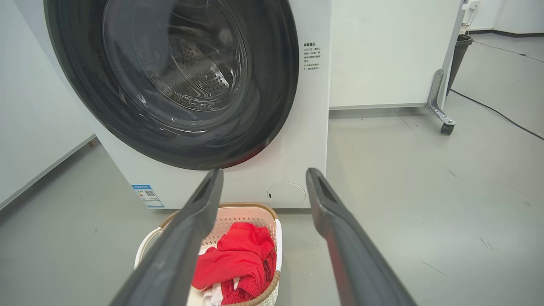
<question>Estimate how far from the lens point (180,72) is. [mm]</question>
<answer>472 mm</answer>
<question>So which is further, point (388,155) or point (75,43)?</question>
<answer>point (388,155)</answer>
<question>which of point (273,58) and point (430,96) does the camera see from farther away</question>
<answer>point (430,96)</answer>
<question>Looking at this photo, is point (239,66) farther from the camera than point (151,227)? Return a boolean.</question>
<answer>false</answer>
